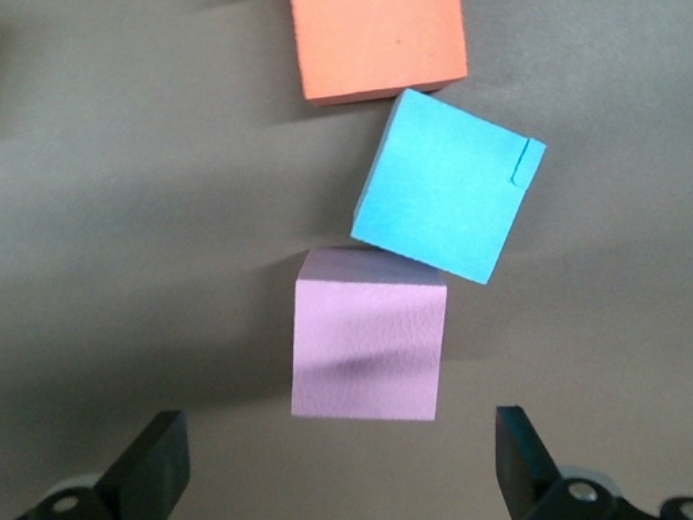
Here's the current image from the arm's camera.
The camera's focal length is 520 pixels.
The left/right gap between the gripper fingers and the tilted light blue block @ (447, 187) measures 3.9 cm to the right.
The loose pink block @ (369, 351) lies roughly 4.9 cm from the fingertips.
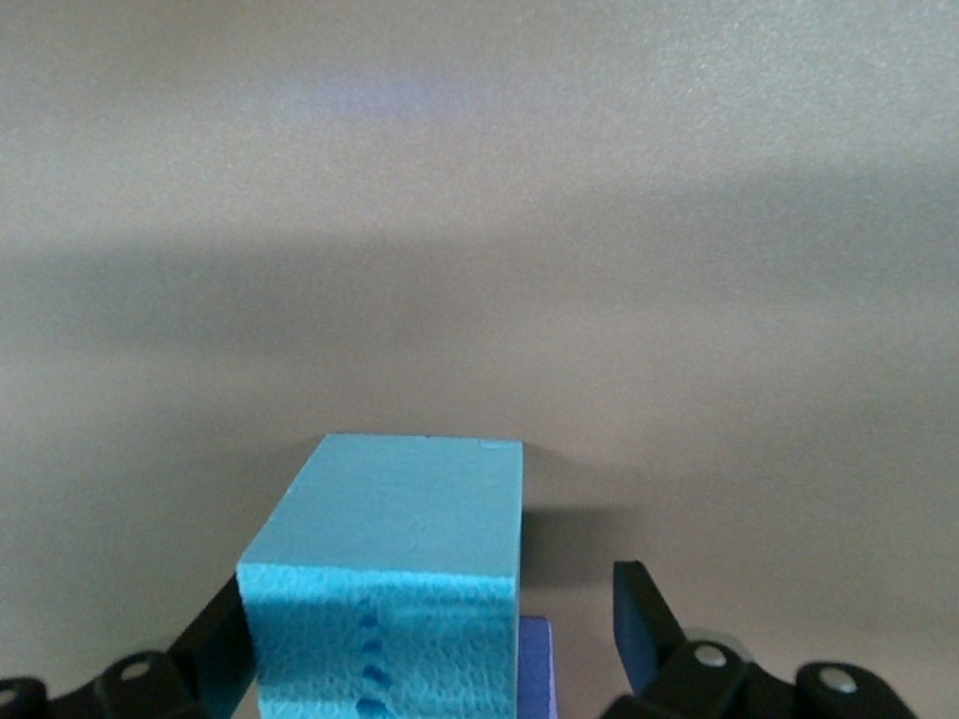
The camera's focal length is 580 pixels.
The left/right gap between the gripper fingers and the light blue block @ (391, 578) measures 0.8 cm to the left.
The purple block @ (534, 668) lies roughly 4.1 cm from the fingertips.
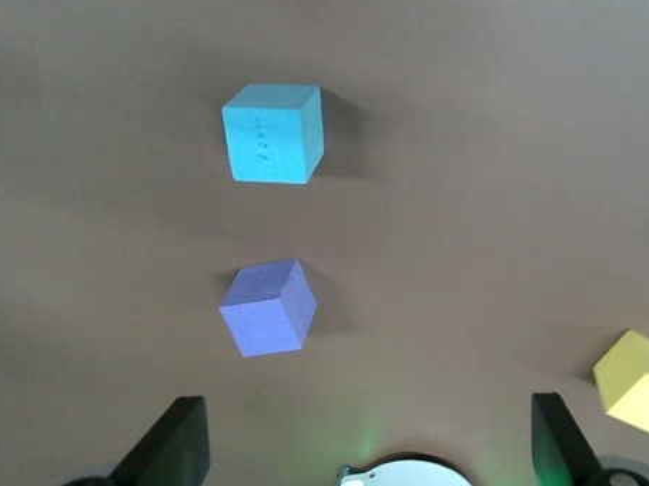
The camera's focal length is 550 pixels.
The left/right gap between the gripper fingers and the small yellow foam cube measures 22.6 cm to the right.
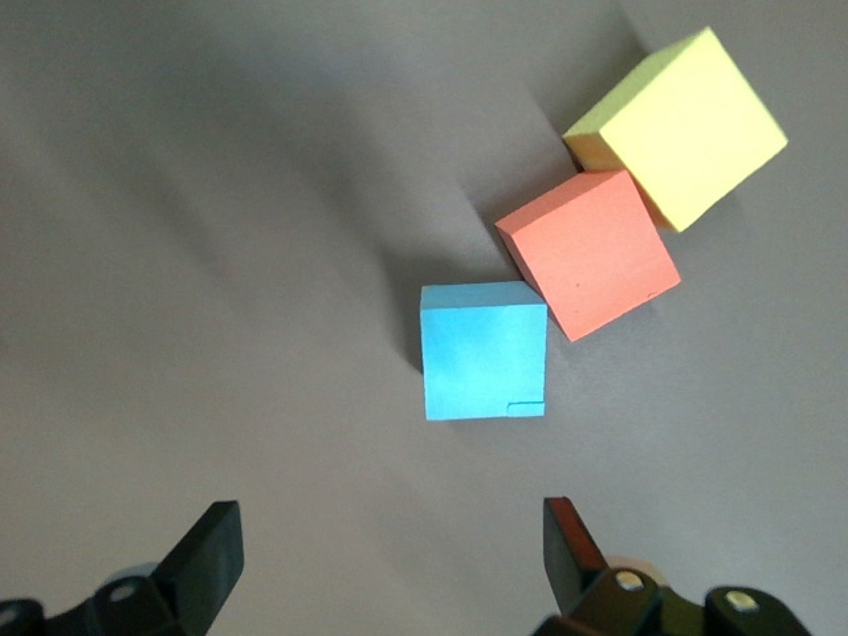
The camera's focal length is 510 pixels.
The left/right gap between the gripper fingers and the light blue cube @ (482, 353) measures 3.9 cm to the right.
